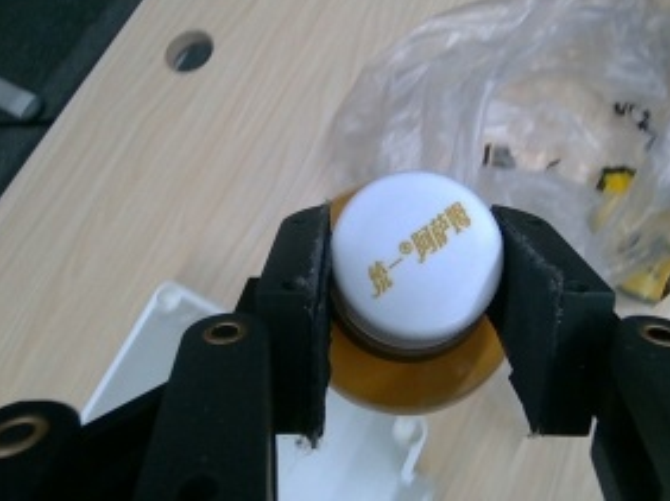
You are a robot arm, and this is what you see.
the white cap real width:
2.9 cm
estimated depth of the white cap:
9.1 cm
